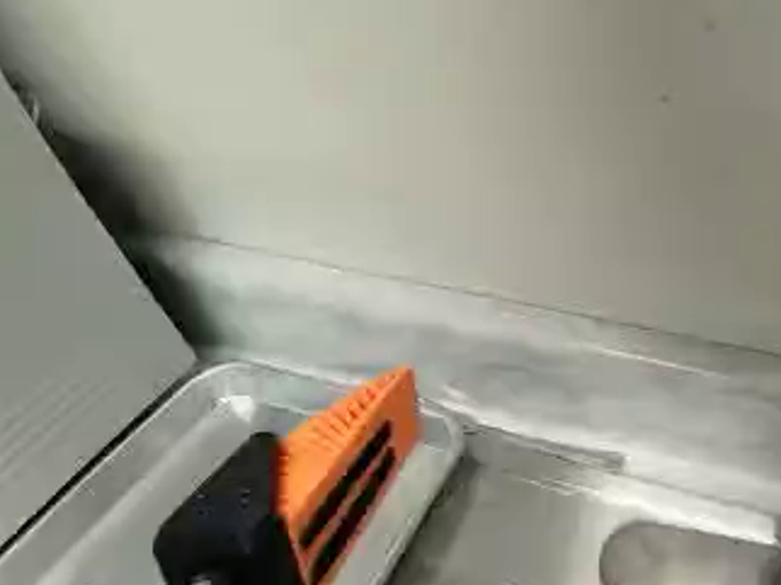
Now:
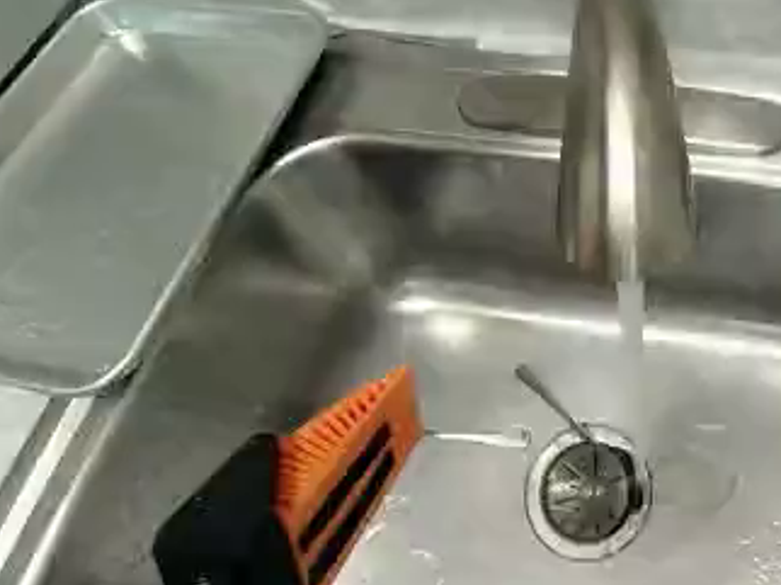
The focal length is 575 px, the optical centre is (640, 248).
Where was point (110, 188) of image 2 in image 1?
out of view
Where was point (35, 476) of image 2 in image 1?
out of view
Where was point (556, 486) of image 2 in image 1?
out of view
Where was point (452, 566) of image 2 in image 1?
out of view
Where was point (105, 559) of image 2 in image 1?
out of view
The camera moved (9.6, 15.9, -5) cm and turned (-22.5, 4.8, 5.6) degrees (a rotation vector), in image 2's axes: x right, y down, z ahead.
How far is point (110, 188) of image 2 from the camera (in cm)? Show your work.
Match in image 1: out of view, so can't triangulate
Depth ≈ 41.2 cm
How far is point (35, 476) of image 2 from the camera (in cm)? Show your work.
Match in image 1: out of view, so can't triangulate
Depth ≈ 31.9 cm
